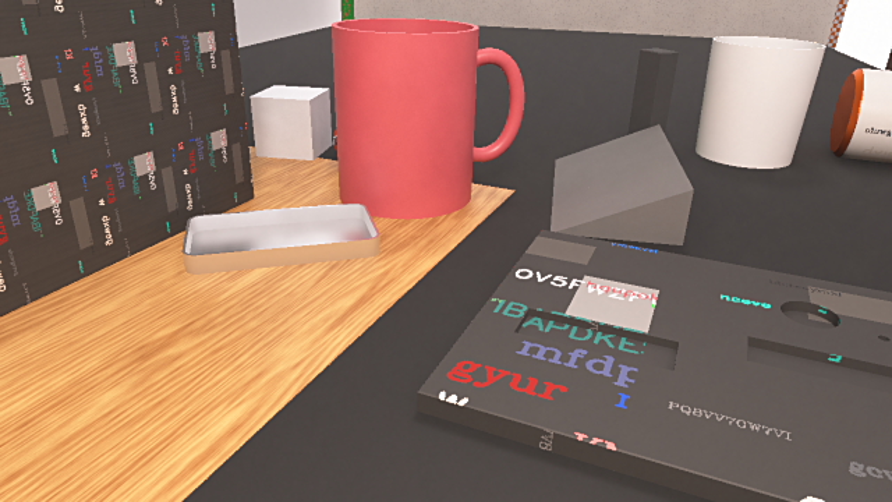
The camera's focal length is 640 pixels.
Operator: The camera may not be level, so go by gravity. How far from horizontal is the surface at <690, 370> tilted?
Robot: roughly 0°
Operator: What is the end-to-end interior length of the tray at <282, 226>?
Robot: roughly 9.9 centimetres
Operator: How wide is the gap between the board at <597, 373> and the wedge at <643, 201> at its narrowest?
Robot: roughly 1.7 centimetres
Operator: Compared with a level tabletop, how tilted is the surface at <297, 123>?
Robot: roughly 90°
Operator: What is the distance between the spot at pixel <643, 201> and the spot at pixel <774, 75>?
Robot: roughly 20.5 centimetres
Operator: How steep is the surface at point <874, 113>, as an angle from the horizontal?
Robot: roughly 77°
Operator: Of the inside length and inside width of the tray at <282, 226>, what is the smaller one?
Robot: roughly 5.4 centimetres
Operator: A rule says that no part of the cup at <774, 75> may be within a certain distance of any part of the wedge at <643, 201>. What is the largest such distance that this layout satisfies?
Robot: roughly 6.0 centimetres
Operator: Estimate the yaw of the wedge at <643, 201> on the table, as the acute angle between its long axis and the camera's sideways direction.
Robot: roughly 80°
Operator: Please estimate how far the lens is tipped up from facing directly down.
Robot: roughly 65°
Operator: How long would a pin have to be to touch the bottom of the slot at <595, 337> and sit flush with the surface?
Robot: roughly 0.4 centimetres
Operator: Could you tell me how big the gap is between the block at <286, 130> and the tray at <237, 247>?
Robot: roughly 13.0 centimetres
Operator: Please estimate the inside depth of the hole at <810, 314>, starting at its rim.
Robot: roughly 0.5 centimetres
